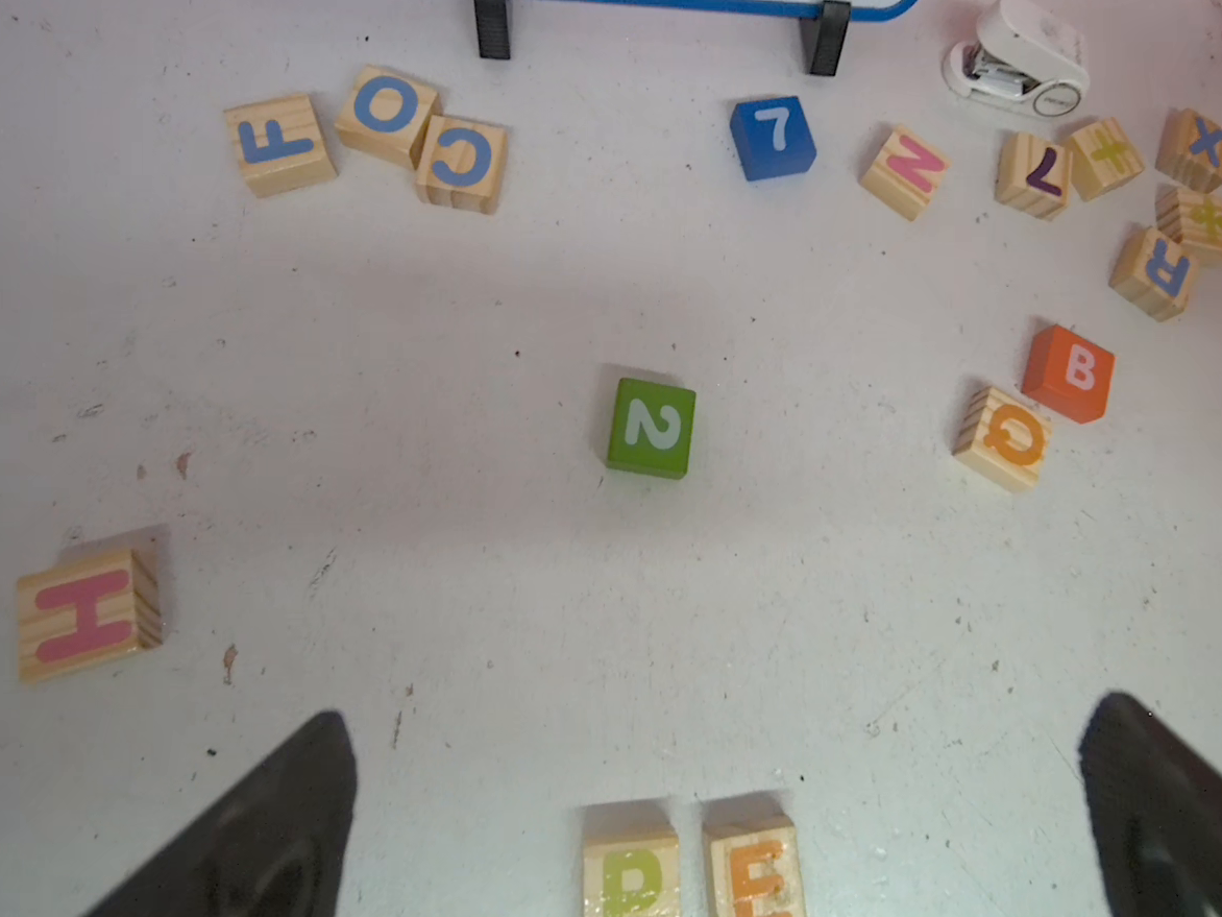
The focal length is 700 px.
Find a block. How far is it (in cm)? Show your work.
Position in the image: (93, 621)
Edges: (69, 563), (97, 663)
Size in the image = sqrt((97 - 69)**2 + (663 - 563)**2) = 104 px
Physical size ~ 2.9 cm
Distance = focal length * physical size / size in the image = 700 * 2.9 / 104 = 19.5 cm
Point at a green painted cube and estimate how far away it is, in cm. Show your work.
Position in the image: (656, 408)
Edges: (645, 473), (659, 384)
Size in the image = sqrt((659 - 645)**2 + (473 - 384)**2) = 90 px
Physical size ~ 3.1 cm
Distance = focal length * physical size / size in the image = 700 * 3.1 / 90 = 24.1 cm
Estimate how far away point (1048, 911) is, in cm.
24.5
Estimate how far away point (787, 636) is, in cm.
25.7
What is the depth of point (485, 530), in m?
0.25
